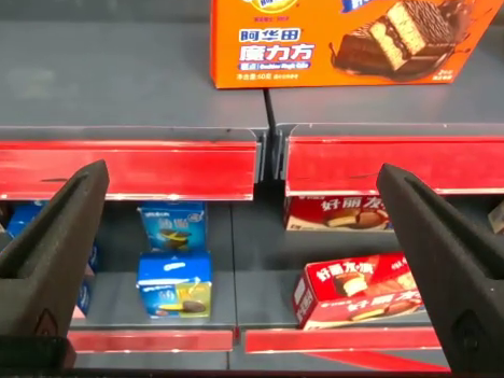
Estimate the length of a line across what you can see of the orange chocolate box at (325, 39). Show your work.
Actual span ~ 17.5 cm
Edges: (210, 39), (479, 39)
Span in the image = 479 - 210 = 269 px
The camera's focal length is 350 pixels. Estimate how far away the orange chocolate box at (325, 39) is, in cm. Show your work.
Distance = focal length * actual span / span in the image = 350 * 17.5 / 269 = 22.8 cm
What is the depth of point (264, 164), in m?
0.239
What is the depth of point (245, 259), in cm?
62.2
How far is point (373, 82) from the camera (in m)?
0.250
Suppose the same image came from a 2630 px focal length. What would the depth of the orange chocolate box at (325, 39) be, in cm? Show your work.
Distance = focal length * actual span / span in the image = 2630 * 17.5 / 269 = 171.1 cm
